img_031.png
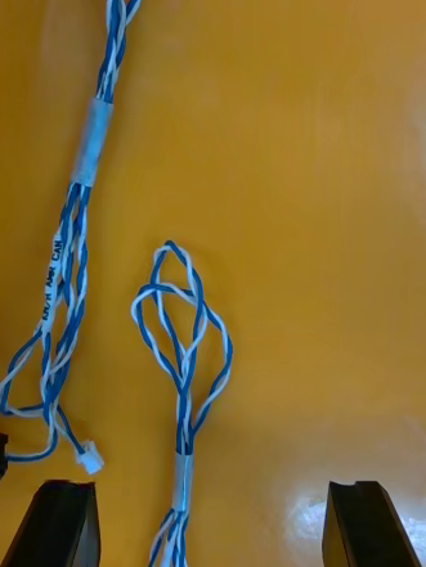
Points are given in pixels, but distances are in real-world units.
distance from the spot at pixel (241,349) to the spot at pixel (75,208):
2.2 in.
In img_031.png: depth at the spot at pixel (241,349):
5.4 in.
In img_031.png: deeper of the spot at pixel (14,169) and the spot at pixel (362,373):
The spot at pixel (362,373).
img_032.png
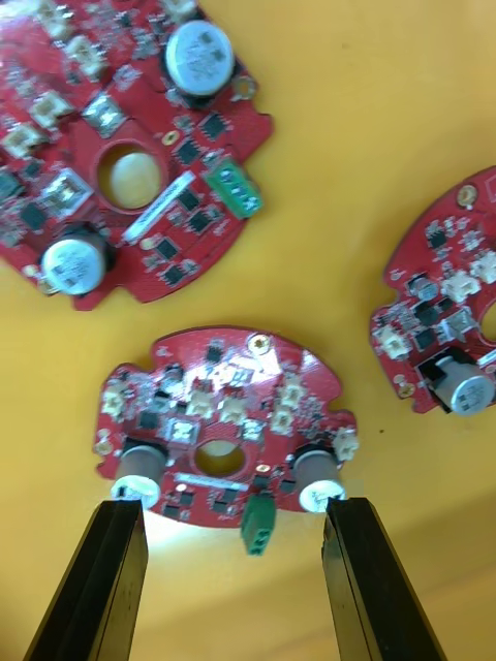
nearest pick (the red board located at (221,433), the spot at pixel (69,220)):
The spot at pixel (69,220).
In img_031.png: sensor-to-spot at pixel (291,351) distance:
5.4 in.
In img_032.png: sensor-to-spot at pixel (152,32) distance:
4.2 in.
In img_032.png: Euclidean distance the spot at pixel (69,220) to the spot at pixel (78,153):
0.8 in.
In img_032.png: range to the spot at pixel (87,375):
5.7 in.
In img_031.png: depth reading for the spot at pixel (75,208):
4.7 in.
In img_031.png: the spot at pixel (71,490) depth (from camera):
4.0 in.
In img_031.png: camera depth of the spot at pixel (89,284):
5.1 in.
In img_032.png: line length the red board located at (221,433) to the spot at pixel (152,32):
4.9 in.
